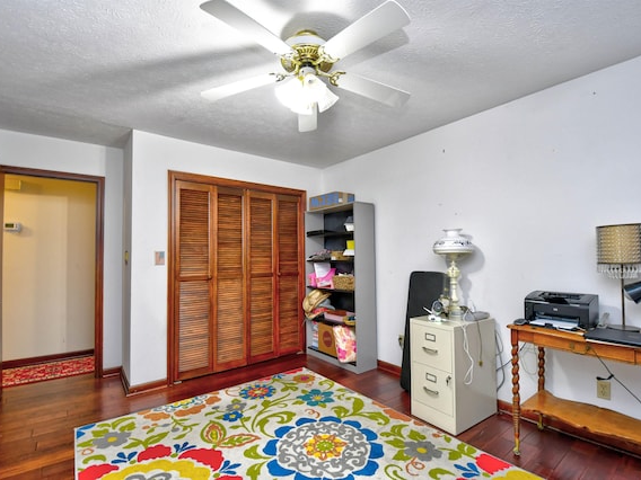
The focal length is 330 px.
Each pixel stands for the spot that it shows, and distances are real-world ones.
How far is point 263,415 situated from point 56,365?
9.61 ft

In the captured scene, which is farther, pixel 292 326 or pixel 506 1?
pixel 292 326

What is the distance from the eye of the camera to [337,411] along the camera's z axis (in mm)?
2568

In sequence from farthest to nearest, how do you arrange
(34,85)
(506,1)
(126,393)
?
(126,393) → (34,85) → (506,1)

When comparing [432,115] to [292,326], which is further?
[292,326]

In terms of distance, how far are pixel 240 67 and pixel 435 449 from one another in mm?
2711

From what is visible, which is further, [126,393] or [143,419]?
[126,393]

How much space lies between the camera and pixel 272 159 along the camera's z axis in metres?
4.06

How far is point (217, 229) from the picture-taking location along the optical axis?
357 cm

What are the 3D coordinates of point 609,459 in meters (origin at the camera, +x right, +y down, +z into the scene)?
(1.73, 1.31, 1.91)

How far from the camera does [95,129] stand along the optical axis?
3.08 meters

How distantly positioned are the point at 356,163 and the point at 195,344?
2721 millimetres

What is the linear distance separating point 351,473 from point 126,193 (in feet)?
10.2

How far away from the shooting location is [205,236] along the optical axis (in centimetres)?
351

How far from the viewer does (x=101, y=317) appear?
350 cm

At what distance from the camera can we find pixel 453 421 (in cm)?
225

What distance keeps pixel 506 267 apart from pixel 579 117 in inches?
45.7

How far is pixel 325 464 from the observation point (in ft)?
6.34

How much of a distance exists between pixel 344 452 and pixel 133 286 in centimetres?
233

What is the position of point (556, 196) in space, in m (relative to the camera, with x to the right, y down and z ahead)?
(1.69, -0.31, 2.30)

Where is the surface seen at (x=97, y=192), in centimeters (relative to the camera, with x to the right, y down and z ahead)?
(-240, -52, 357)

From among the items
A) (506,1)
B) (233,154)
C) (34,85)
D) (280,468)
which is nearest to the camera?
(506,1)

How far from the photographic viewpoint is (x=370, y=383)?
3.15 metres
